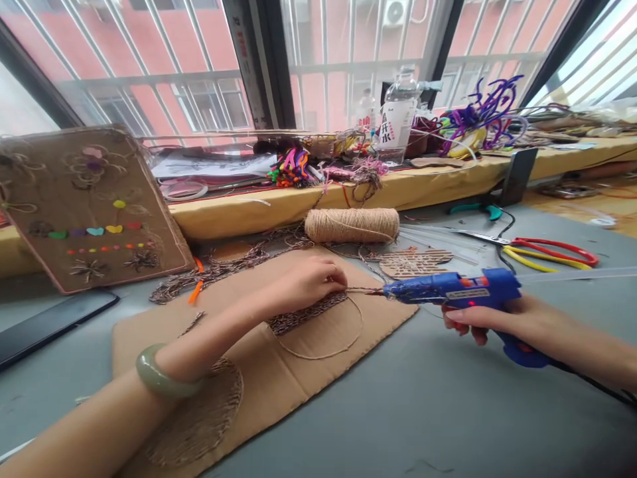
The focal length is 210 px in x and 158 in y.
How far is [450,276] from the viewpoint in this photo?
7.48 inches

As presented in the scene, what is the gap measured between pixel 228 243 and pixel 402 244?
0.344m

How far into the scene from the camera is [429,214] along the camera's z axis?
508 mm

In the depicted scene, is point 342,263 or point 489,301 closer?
point 489,301

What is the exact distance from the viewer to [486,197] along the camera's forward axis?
1.824 ft

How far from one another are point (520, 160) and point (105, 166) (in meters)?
0.764

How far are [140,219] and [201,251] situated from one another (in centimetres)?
12.6

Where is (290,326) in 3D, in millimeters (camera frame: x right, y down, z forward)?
(-35, 140, 250)

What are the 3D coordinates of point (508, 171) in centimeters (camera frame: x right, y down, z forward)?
(40.9, -19.5, 49.0)

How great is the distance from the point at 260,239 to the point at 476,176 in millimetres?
507

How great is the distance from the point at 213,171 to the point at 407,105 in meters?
0.420

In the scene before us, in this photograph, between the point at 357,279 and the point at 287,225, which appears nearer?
the point at 357,279

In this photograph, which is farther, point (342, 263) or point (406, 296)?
point (342, 263)

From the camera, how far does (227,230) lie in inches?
15.80

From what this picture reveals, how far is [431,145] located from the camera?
611 mm

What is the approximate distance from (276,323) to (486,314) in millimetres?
207

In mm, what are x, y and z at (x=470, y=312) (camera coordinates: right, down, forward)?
(122, 79, 179)

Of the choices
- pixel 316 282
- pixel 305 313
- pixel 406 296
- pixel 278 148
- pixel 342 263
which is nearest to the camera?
pixel 406 296

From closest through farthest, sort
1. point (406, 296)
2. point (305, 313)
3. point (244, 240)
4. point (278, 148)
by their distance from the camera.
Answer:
point (406, 296)
point (305, 313)
point (244, 240)
point (278, 148)

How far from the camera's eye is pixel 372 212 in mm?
368

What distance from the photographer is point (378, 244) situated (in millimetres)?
407

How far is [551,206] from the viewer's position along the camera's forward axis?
53.6 cm

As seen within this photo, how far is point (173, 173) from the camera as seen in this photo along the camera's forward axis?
0.402 m
